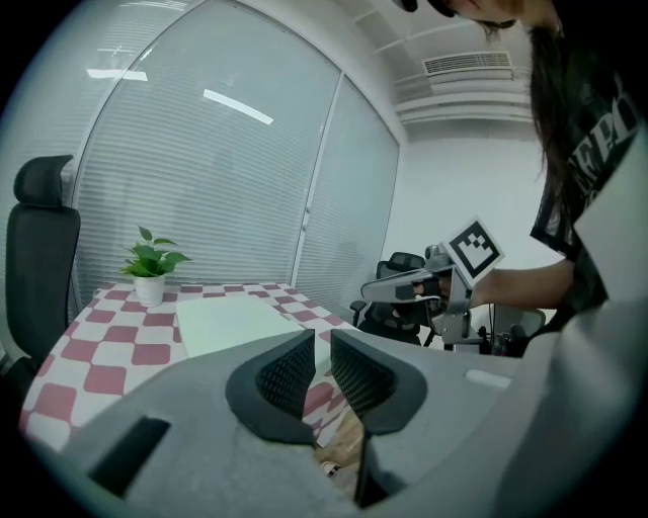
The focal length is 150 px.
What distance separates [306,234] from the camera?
2.955 feet

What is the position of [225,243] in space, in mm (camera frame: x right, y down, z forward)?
(-442, -59, 609)

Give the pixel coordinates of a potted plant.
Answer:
(150, 269)

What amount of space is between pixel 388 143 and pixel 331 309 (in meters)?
1.779

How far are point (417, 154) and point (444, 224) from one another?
96.4cm

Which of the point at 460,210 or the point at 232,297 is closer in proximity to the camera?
the point at 232,297

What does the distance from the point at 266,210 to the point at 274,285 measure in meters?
0.379

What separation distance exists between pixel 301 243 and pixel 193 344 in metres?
0.721

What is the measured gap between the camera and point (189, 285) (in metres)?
0.498

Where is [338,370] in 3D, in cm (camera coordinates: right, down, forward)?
(1.0, 8.2, 9.4)

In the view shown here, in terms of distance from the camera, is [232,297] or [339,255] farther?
[339,255]

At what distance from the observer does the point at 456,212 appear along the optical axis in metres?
1.259

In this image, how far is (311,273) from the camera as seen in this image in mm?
991

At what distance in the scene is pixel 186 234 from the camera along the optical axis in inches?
19.22

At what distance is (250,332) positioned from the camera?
282mm

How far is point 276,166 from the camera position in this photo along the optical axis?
2.257 feet

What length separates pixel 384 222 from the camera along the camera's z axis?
154.9 centimetres
